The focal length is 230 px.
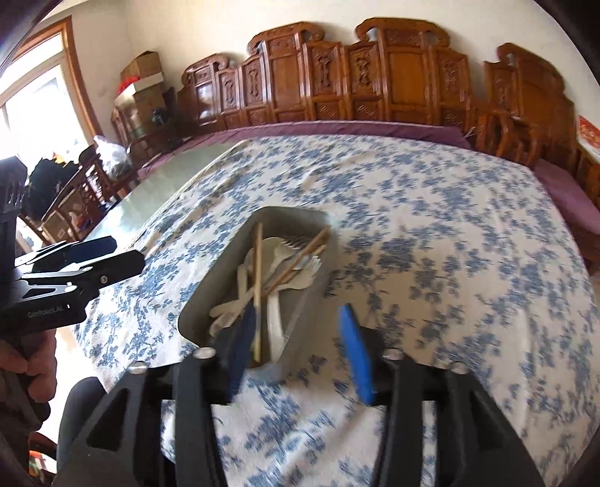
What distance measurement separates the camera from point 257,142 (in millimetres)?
707

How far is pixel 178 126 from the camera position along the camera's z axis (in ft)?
5.323

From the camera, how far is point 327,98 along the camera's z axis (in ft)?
3.589

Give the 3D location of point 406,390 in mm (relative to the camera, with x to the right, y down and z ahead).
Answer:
(33, 41, 55)

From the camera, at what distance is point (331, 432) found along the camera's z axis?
0.526ft

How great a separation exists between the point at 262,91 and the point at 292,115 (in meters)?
0.276

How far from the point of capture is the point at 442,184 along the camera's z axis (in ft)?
1.252

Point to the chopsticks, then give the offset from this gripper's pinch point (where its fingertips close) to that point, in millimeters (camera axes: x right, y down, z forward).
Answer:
[257, 285], offset (-47, 0, 127)

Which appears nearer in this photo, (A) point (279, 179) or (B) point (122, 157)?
(A) point (279, 179)

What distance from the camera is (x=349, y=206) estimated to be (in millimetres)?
374

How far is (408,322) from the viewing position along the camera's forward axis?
8.73 inches

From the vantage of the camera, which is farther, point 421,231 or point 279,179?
point 279,179

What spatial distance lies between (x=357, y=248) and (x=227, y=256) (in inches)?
6.75

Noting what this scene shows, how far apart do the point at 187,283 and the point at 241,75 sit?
1.533 m

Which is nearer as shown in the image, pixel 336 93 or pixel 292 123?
pixel 336 93

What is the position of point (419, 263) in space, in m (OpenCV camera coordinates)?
(0.157, 0.014, 0.270)

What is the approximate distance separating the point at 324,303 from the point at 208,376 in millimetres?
205

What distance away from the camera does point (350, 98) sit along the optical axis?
1.042m
